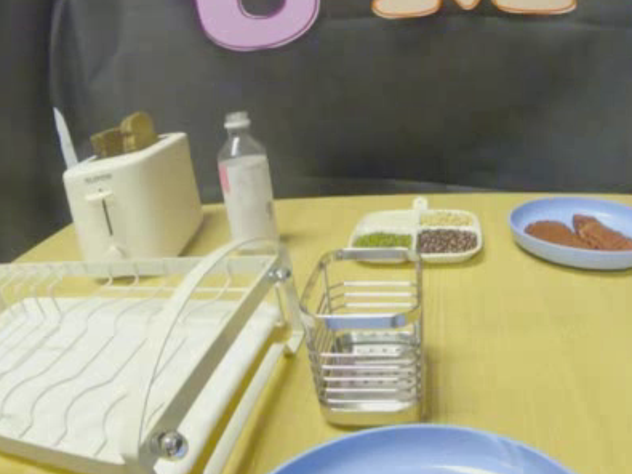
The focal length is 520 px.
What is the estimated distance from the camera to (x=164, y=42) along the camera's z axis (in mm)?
941

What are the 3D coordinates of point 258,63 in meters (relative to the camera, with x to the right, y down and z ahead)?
(-0.118, -0.366, 0.915)

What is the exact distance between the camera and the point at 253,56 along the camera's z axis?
0.913 m

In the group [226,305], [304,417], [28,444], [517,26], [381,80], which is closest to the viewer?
[28,444]

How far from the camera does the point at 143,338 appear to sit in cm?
46.7

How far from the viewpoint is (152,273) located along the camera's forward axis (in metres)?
0.502

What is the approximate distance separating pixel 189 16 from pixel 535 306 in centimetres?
86.1

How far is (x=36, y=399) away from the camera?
39.6 cm

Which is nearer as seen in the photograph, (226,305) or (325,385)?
(325,385)

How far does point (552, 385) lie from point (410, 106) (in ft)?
2.160

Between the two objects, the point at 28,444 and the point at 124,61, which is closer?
the point at 28,444

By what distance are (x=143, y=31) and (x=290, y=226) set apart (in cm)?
59.4

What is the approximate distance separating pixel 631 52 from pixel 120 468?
0.934 meters

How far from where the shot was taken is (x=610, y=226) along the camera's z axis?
22.92 inches

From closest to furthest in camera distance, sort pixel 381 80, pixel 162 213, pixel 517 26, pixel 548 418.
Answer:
pixel 548 418 < pixel 162 213 < pixel 517 26 < pixel 381 80

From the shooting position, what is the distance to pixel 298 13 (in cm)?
86.0

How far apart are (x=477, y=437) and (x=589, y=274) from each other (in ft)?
1.000

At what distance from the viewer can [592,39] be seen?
0.734 metres

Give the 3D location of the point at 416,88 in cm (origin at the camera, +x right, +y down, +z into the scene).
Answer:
(16.0, -29.6, 86.1)

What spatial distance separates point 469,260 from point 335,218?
25.7cm

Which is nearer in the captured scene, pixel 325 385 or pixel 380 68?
pixel 325 385

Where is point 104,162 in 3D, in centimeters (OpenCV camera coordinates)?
(-27.4, -11.7, 63.1)

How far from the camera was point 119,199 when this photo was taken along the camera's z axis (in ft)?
2.033
